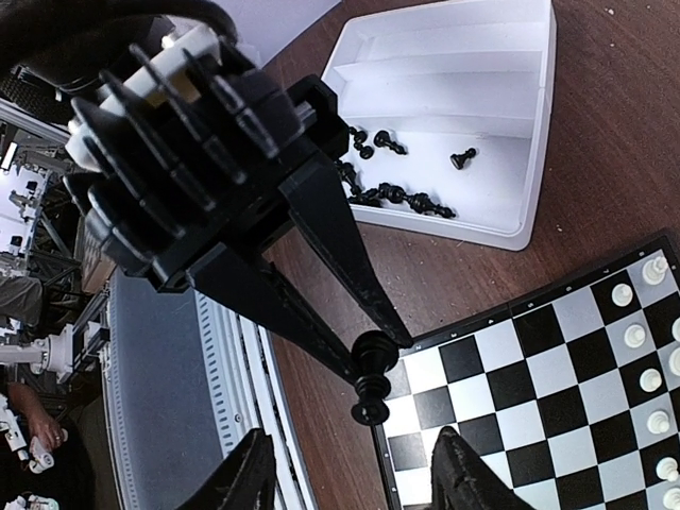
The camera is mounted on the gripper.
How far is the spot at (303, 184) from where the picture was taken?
Depth: 11.4 centimeters.
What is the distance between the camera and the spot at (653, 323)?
18.2 centimeters, roughly.
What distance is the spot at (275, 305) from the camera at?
The spot at (275, 305) sits about 11.9 centimeters away.
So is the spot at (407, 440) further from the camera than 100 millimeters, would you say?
yes
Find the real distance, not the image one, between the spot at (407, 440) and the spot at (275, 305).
Just about 21.2 centimeters.
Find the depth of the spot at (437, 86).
Close to 35.5 centimeters.
